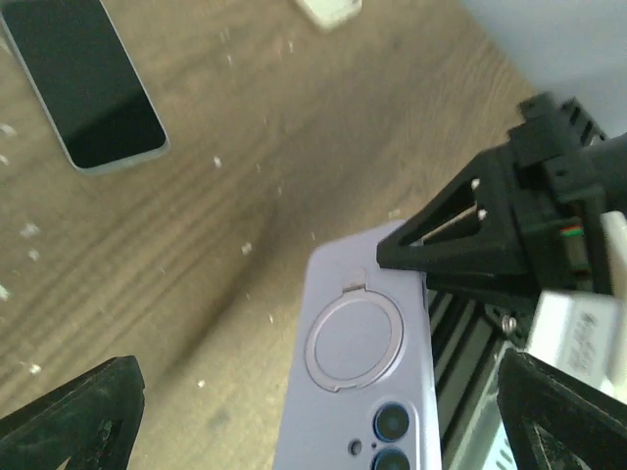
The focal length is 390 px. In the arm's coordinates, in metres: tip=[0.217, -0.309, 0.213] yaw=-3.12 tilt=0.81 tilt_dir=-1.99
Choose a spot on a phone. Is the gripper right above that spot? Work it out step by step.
Phone: pixel (71, 51)
Going straight down, the gripper lands at: (202, 360)
Gap right in the image ≈ -0.115 m
Gap up in the image ≈ 0.227 m
Image right, in the arm's axes = (cos(yaw), sin(yaw)) = (cos(-3.12), sin(-3.12)) = (-1.000, -0.022)
Image up, in the arm's axes = (-sin(yaw), cos(yaw)) = (0.022, -1.000)
Move = gap right × image right + gap up × image up = -0.115 × (-1.000, -0.022) + 0.227 × (0.022, -1.000) = (0.120, -0.224) m
Target = tip + move = (0.217, -0.309) + (0.120, -0.224) = (0.337, -0.533) m
Distance to move = √(0.120² + (-0.224)²) = 0.254 m
Lined up (within 0.02 m)? 0.254 ≥ 0.02, so no
